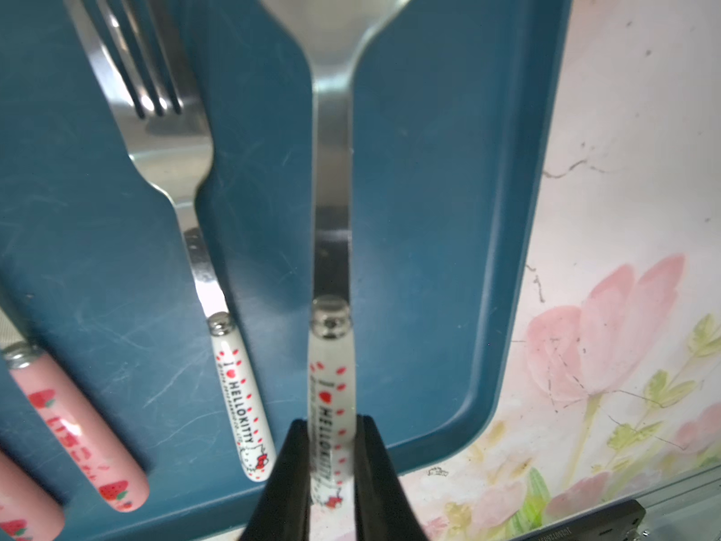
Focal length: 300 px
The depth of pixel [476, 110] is 105 mm.
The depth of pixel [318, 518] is 60 mm.
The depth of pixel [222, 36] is 75 mm.
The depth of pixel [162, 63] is 74 mm.
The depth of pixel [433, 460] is 178 mm.
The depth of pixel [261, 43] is 78 mm.
